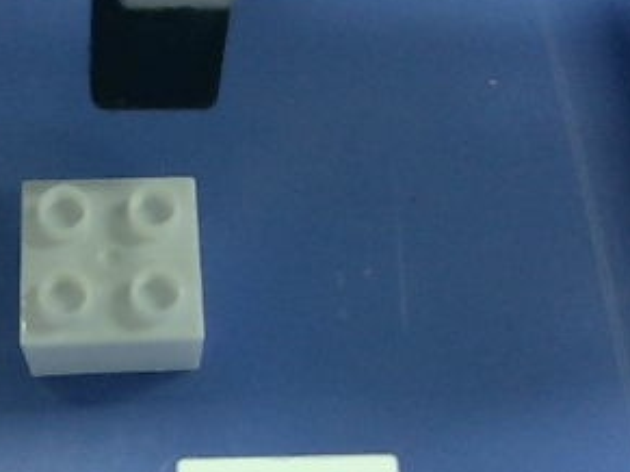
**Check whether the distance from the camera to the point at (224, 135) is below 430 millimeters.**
Yes.

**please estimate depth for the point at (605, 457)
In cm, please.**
19.7

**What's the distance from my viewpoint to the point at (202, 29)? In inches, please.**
6.0

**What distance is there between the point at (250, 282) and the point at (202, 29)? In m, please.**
0.063

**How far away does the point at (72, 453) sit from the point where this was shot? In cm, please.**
18.2

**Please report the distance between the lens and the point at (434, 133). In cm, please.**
22.0

